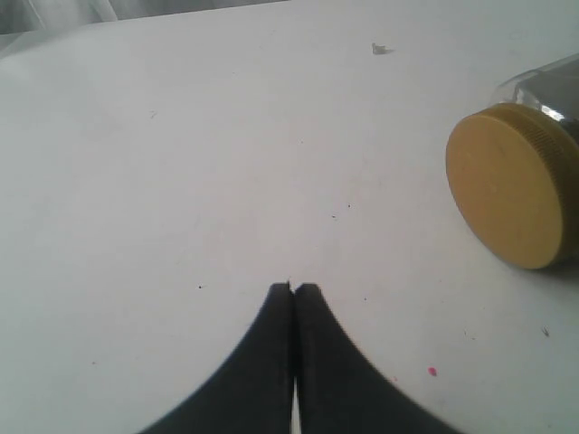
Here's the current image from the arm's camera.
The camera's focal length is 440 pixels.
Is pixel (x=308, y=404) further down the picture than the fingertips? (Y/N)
Y
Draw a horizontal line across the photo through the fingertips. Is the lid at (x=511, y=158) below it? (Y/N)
N
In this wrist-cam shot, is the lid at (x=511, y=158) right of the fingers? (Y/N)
Y
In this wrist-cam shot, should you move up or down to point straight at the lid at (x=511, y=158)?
up
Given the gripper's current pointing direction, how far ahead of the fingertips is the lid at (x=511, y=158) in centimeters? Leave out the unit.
11.7
